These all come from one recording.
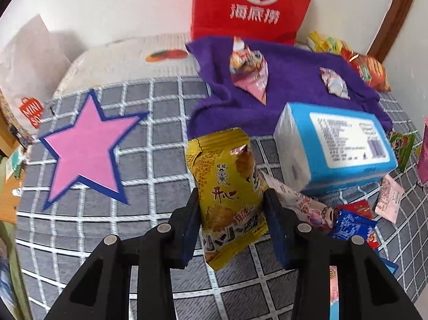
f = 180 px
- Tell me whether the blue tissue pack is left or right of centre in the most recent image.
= right
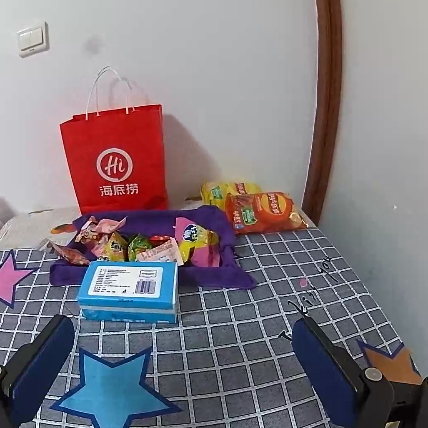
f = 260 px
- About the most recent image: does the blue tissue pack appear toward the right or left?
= left
